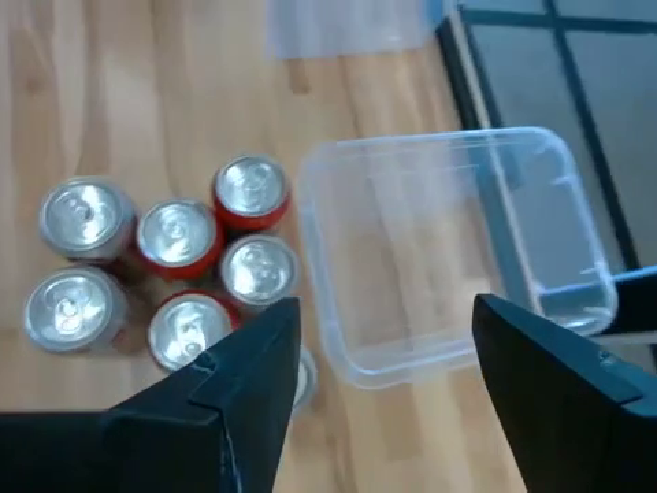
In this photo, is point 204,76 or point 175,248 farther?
point 204,76

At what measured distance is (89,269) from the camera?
321 millimetres

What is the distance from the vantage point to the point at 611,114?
1742mm

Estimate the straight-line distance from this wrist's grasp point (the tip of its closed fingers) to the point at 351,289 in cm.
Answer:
36.9

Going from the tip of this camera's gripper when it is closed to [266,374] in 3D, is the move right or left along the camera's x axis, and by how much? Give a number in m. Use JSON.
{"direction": "left", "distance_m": 0.028}

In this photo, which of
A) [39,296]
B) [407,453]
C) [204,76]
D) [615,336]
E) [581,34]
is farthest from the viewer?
[581,34]

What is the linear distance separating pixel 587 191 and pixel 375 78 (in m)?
1.42

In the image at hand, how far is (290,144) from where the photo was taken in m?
0.50

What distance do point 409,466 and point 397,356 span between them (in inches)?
4.27

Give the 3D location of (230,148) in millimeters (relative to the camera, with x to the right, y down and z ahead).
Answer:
(-105, -106, 489)

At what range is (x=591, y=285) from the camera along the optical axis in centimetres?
38.0

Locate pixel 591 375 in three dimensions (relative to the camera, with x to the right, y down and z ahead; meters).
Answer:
(0.041, 0.020, 0.067)

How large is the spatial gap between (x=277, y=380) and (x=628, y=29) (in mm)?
2468

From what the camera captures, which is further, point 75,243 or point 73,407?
point 73,407

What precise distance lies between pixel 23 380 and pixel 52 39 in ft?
1.13

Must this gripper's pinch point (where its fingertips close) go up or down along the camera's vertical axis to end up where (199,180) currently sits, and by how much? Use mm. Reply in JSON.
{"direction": "up", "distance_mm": 88}

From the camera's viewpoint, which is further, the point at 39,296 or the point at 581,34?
the point at 581,34

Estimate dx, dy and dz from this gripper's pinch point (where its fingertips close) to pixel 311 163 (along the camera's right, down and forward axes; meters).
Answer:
(-0.030, -0.082, 0.236)

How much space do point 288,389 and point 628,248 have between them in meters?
1.89

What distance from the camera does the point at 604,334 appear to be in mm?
1028

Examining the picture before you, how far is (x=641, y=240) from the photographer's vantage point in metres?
1.62

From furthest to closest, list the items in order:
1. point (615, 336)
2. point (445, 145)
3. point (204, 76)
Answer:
point (615, 336), point (204, 76), point (445, 145)

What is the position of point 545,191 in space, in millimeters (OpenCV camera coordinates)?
(211, -54, 419)

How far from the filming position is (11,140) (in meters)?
0.45

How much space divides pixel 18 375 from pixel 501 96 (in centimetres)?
169.6

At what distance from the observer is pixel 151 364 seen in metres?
0.42

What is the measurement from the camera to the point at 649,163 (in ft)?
5.64
